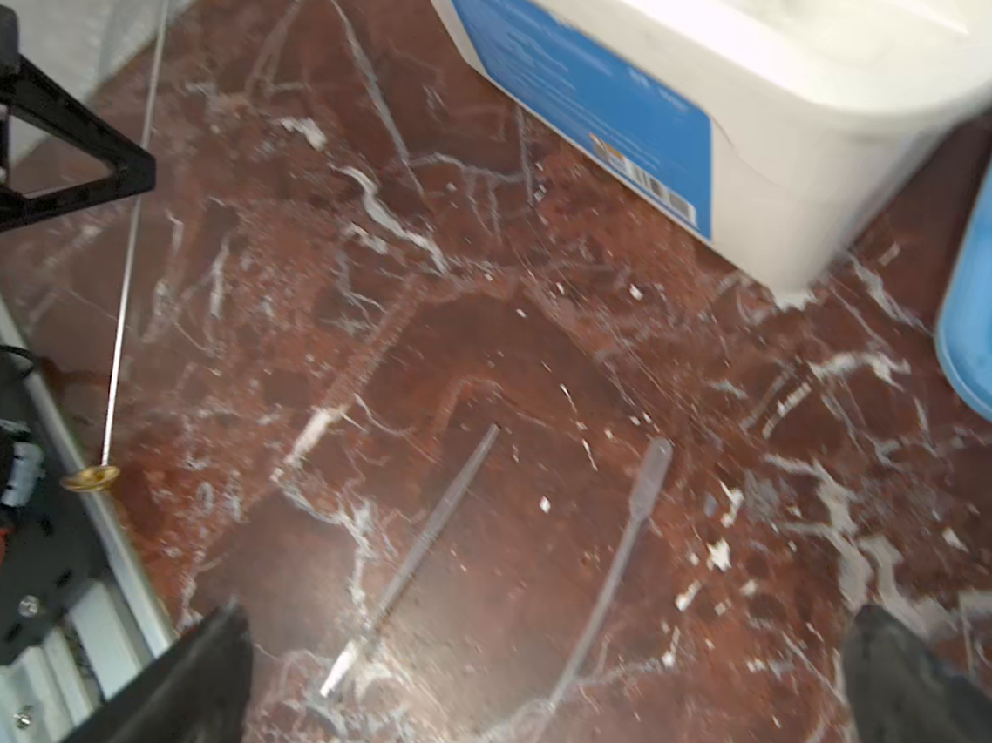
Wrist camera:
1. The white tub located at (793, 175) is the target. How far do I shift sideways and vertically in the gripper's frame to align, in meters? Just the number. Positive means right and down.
(0.087, -0.032)
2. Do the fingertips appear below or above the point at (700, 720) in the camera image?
above
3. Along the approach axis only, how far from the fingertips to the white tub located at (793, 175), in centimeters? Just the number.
13.0
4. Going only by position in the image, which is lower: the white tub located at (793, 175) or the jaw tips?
the jaw tips
